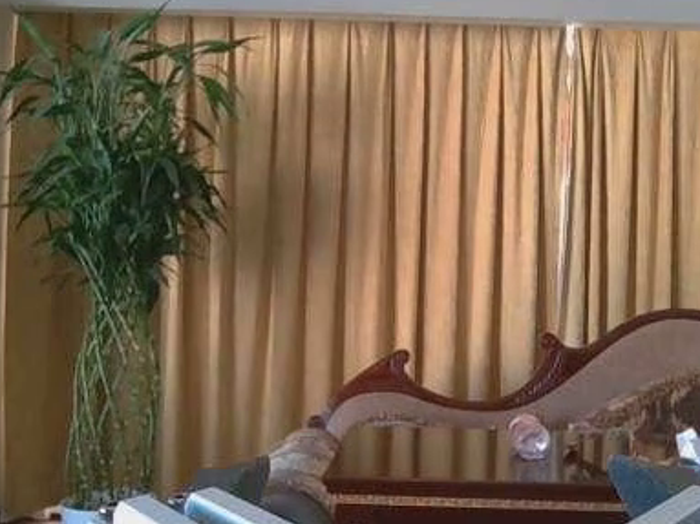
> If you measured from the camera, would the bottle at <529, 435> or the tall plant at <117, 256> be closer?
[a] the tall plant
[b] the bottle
[b] the bottle
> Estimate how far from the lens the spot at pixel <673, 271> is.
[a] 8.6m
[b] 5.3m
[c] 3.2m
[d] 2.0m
[c] 3.2m
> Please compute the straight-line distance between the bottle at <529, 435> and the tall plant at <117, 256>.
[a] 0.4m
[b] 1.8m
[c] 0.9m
[b] 1.8m
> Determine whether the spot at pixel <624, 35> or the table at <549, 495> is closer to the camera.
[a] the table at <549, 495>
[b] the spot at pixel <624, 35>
[a] the table at <549, 495>
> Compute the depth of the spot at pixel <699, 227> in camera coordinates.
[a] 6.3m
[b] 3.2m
[b] 3.2m
